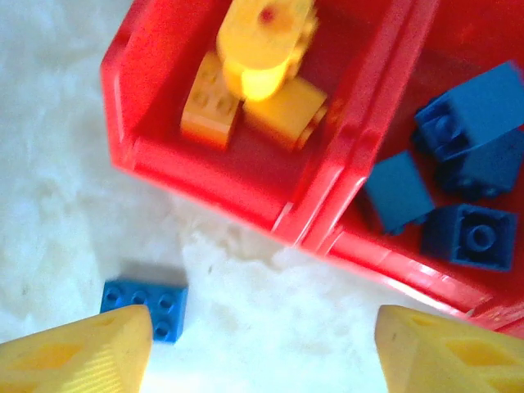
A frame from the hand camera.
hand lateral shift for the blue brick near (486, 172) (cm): right by 13.1
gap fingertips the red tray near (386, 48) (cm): 13.1
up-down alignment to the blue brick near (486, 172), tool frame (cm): up by 0.6
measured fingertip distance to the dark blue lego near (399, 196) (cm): 12.6
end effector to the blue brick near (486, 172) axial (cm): 10.6
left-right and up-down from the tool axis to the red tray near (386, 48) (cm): right by 5.7, then up by 7.1
